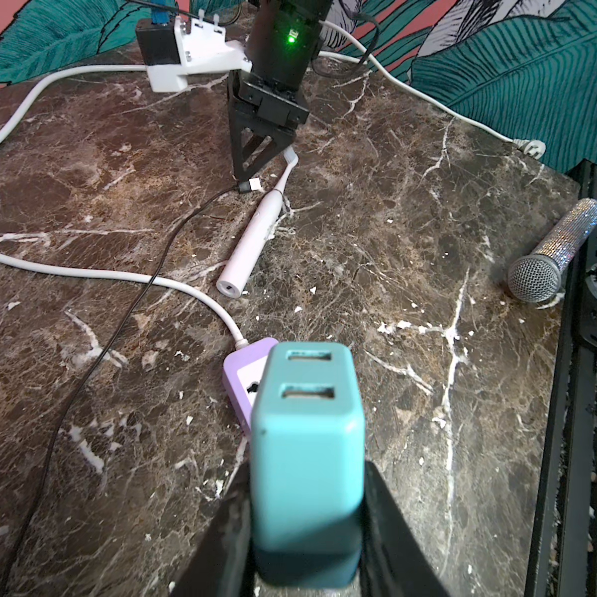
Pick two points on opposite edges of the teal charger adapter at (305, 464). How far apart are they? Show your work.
Physical size ≈ 2.5 cm
Edge pixels: (250, 464), (364, 466)
Apparent size = √((364 − 250)² + (466 − 464)²) = 114 px
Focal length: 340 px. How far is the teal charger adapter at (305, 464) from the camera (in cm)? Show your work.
Depth = focal length × physical size ÷ apparent size = 340 × 2.5 ÷ 114 = 7.5 cm
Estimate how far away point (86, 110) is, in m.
0.422
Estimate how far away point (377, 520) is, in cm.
7.3
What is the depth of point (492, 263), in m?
0.423
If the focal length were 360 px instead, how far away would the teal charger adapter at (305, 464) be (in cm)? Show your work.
Depth = focal length × physical size ÷ apparent size = 360 × 2.5 ÷ 114 = 7.9 cm
